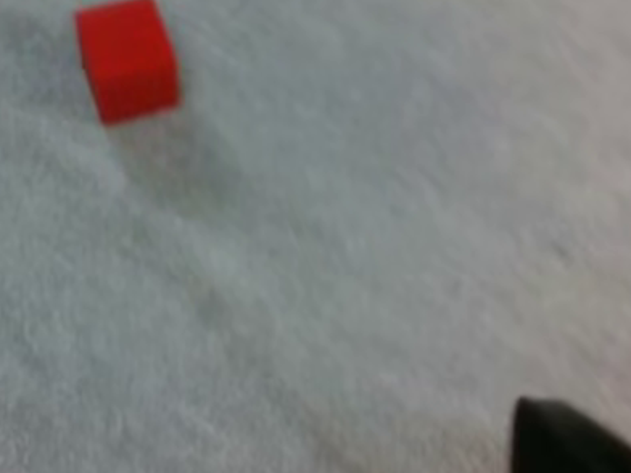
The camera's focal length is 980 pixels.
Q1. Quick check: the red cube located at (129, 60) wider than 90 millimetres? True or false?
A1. false

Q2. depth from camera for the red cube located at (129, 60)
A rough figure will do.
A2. 18 inches

